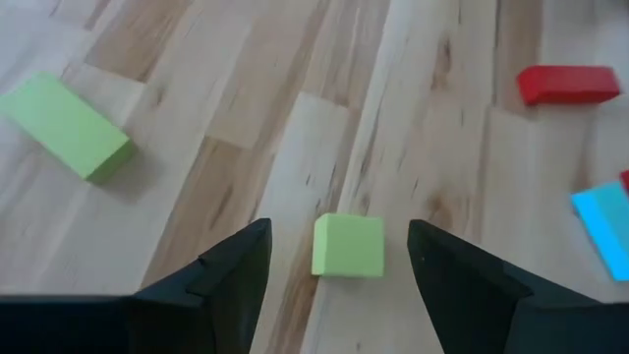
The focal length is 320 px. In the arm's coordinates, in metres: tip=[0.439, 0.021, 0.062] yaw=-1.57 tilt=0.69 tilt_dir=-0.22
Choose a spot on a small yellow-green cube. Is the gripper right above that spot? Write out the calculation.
Small yellow-green cube: at (348, 245)
Spot straight below the gripper: (321, 250)
Gap right in the picture: about 0.013 m
Gap up in the picture: about 0.002 m
Picture right, in the arm's axes = (cos(yaw), sin(yaw)) = (cos(-1.57), sin(-1.57)) = (0.001, -1.000)
Picture up, in the arm's axes = (-sin(yaw), cos(yaw)) = (1.000, 0.001)
Move = gap right * picture right + gap up * picture up = 0.013 * (0.001, -1.000) + 0.002 * (1.000, 0.001) = (0.002, -0.013) m
Target = tip + move = (0.439, 0.021) + (0.002, -0.013) = (0.441, 0.008) m
Distance to move = sqrt(0.002^2 + (-0.013)^2) = 0.013 m
Lined up (within 0.02 m)? 0.013 < 0.02, so yes
